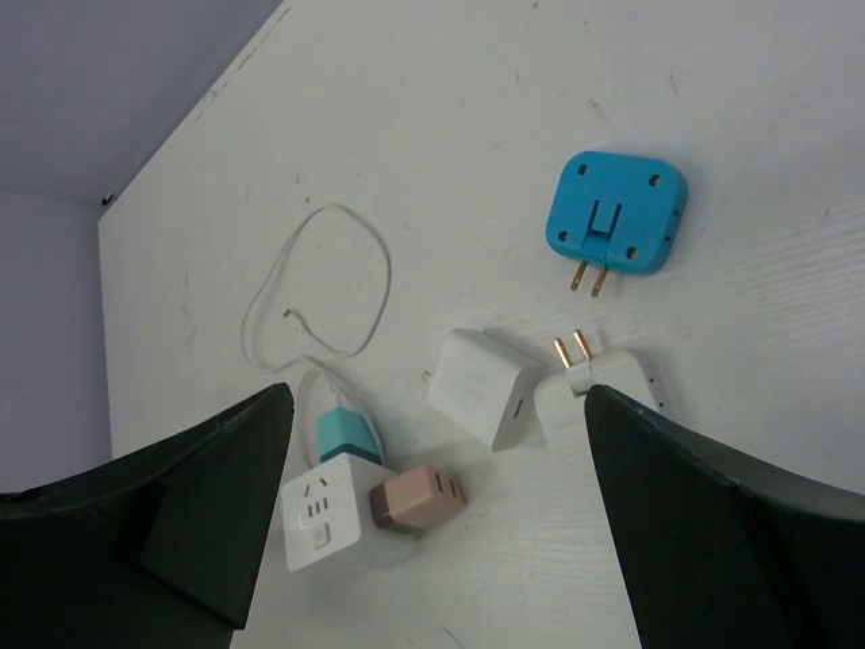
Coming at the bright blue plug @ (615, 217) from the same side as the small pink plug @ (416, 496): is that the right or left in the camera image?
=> left
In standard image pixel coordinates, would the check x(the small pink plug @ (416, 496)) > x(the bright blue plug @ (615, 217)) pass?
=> no
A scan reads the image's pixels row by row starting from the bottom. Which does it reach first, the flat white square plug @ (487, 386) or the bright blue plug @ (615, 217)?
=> the flat white square plug
